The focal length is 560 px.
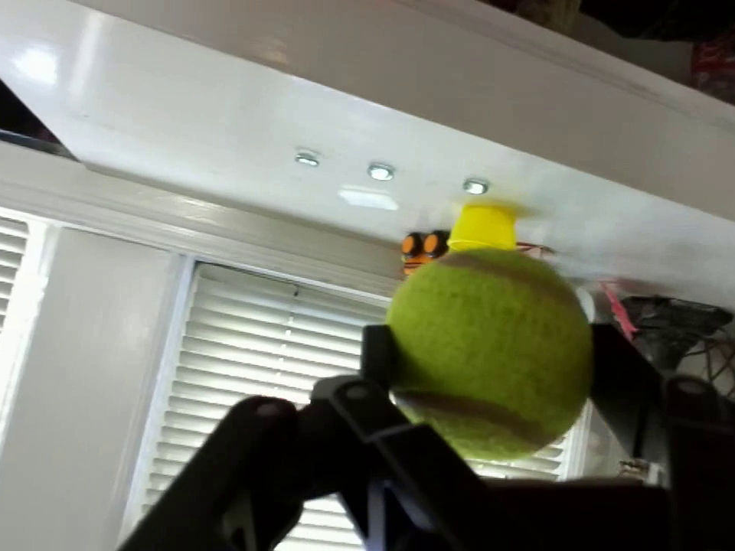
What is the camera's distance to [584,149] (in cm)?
35.6

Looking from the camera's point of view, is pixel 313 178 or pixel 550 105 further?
pixel 313 178

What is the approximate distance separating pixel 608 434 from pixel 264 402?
2.798 ft

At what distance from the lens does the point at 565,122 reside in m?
0.353

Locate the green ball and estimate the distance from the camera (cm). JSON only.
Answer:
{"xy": [491, 337], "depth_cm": 13.7}

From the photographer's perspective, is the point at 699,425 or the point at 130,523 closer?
the point at 699,425

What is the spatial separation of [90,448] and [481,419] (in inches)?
26.64

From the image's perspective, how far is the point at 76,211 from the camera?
676 millimetres

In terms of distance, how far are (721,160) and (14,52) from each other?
47.8cm

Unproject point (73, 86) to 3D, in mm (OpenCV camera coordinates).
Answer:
(-210, -135, 412)

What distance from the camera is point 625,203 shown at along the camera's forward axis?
1.299 feet

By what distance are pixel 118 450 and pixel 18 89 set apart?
436mm

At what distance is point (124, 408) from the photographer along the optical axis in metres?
0.698

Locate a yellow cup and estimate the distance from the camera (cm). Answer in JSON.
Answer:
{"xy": [484, 227], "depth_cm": 47.3}

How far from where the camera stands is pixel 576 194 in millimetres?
401

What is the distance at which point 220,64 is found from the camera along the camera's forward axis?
0.318 metres

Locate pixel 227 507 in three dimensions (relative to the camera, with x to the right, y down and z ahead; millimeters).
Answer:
(-22, 37, 89)

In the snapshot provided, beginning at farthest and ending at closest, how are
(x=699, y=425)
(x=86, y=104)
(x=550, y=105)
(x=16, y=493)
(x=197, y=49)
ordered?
(x=16, y=493) → (x=86, y=104) → (x=550, y=105) → (x=197, y=49) → (x=699, y=425)

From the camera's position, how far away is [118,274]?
2.309 ft
